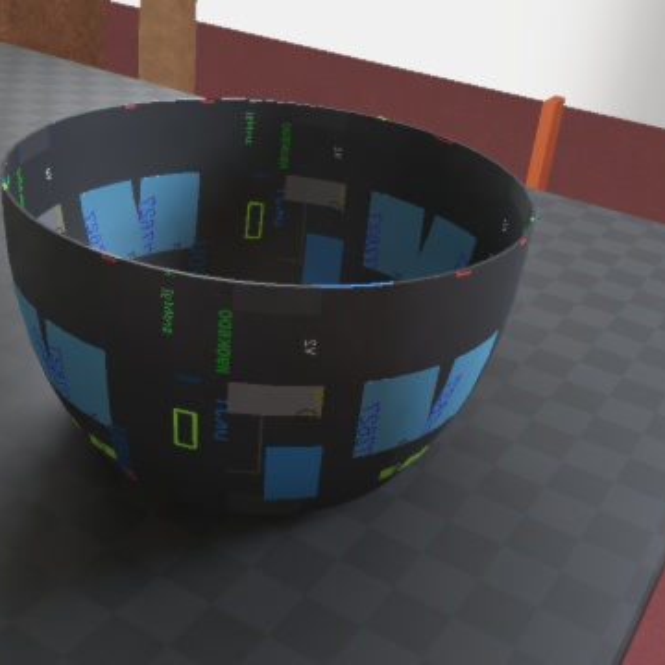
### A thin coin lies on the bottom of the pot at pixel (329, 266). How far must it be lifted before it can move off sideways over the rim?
123 millimetres

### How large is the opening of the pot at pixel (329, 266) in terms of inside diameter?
237 millimetres

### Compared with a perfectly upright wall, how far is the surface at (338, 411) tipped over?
10°

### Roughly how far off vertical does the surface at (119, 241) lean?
16°

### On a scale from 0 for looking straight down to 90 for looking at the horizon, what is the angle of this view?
62°

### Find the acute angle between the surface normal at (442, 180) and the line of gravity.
88°

